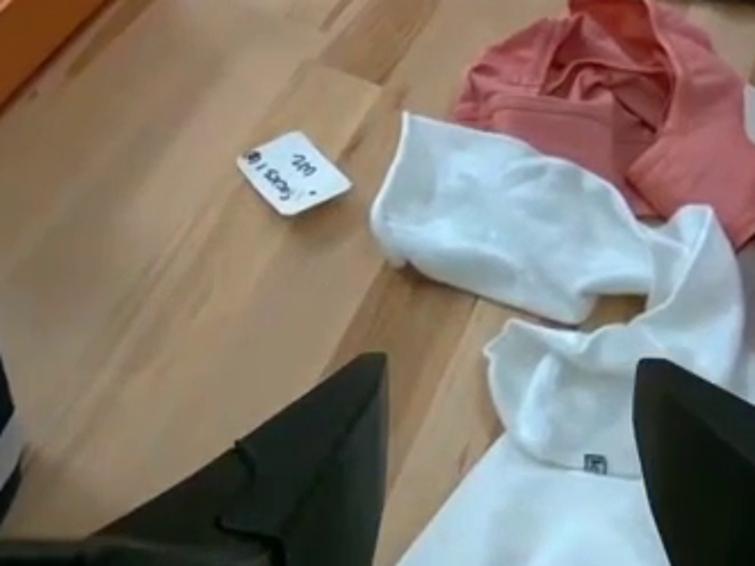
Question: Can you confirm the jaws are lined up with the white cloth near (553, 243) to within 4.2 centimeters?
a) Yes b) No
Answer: b

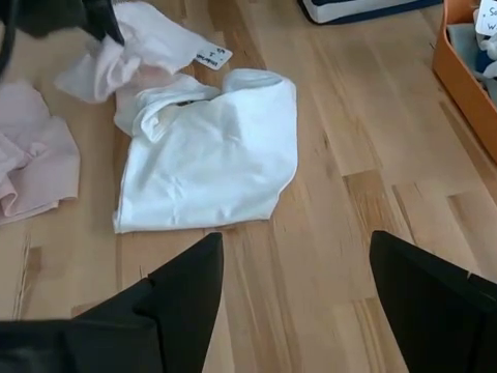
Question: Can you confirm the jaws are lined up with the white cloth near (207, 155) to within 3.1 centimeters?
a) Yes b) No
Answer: b

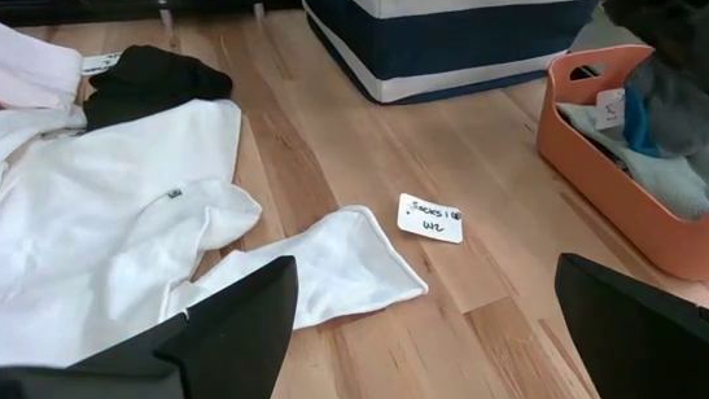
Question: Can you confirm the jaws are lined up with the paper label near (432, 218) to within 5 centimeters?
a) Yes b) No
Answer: b

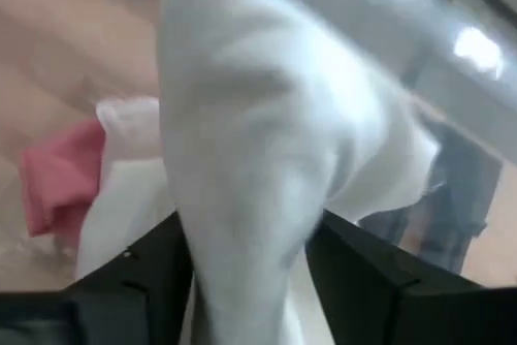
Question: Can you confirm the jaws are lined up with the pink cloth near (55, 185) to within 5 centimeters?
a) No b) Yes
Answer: a

